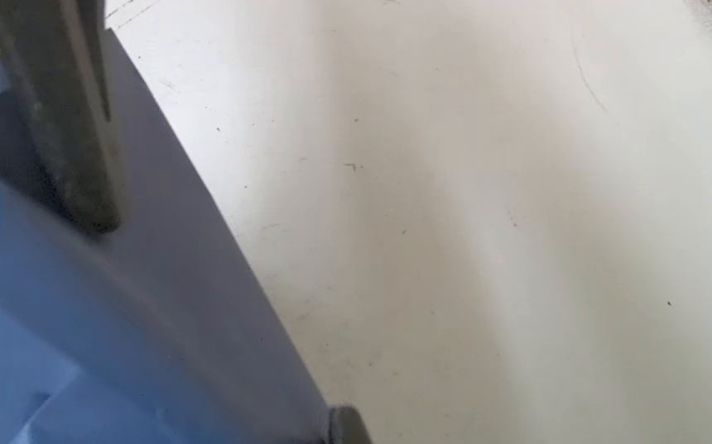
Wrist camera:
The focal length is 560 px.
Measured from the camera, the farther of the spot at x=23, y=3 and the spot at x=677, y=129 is the spot at x=677, y=129.
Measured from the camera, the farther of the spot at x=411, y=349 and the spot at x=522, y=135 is the spot at x=522, y=135.
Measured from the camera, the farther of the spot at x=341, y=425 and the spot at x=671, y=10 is the spot at x=671, y=10.
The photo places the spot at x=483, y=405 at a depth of 25.7 cm.
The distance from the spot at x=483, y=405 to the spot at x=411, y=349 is 3.5 cm.
